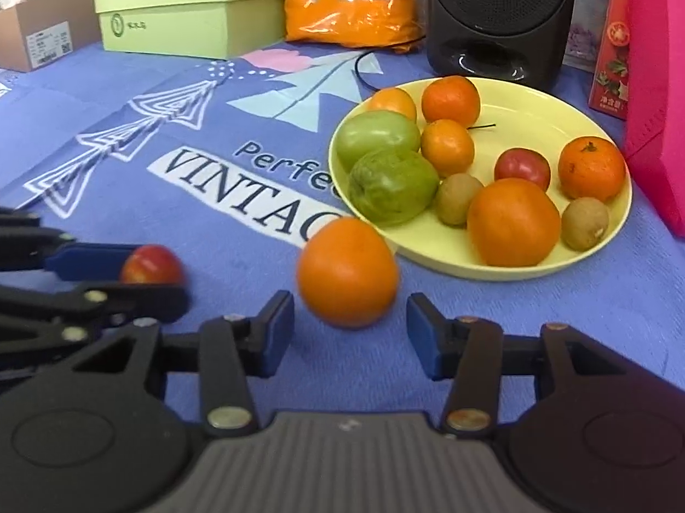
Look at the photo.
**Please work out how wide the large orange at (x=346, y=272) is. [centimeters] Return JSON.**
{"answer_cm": 4}

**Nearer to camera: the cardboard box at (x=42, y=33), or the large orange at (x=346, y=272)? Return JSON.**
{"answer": "large orange"}

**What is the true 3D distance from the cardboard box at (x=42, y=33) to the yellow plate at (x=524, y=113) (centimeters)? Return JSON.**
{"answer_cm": 67}

